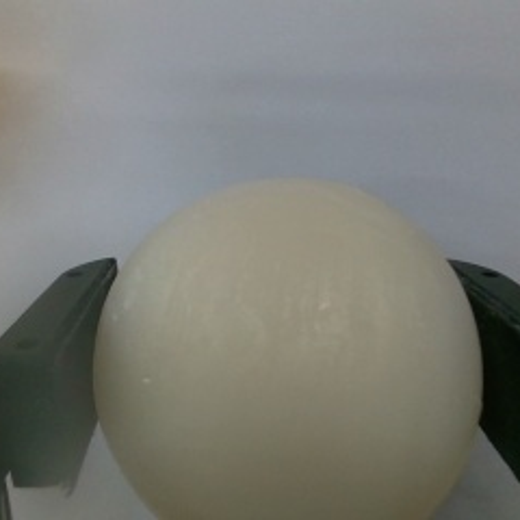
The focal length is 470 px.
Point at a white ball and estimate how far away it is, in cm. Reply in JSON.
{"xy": [289, 358], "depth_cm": 6.8}
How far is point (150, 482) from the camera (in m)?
0.07
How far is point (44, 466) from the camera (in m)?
0.07
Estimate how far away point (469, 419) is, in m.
0.07
